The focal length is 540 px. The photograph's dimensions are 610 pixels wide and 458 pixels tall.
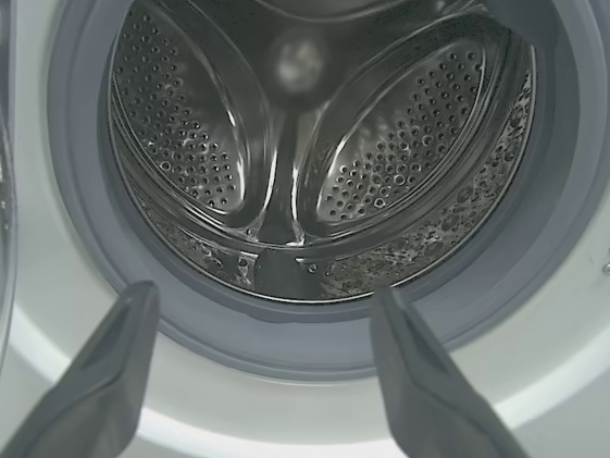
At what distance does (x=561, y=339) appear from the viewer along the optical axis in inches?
15.56

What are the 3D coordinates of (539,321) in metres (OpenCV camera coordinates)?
(0.166, 0.066, 0.389)

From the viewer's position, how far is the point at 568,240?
355 millimetres

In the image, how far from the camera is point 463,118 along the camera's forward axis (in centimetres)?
67.6

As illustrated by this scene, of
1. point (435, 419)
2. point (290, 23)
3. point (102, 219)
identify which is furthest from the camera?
point (290, 23)

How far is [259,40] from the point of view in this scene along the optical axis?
61.2 cm

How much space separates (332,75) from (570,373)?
16.26 inches

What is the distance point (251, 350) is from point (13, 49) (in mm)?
249

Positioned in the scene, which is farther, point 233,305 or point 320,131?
point 320,131

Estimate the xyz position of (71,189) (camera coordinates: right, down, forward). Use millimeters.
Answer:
(-143, -24, 323)

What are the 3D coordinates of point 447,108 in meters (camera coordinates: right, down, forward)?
(0.173, -0.148, 0.673)

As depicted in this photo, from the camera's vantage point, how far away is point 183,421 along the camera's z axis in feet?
1.367

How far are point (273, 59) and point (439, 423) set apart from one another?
1.957 ft

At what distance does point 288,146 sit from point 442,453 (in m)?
0.626

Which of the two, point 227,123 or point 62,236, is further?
point 227,123

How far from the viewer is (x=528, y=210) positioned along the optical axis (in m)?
0.364

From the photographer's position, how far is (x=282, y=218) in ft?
2.411

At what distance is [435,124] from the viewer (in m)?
0.681

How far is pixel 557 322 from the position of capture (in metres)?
0.389

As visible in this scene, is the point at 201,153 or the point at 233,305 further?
the point at 201,153

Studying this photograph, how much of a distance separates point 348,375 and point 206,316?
0.115 meters

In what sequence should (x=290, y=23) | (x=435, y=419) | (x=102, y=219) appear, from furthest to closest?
(x=290, y=23)
(x=102, y=219)
(x=435, y=419)

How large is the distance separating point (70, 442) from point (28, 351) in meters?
0.332
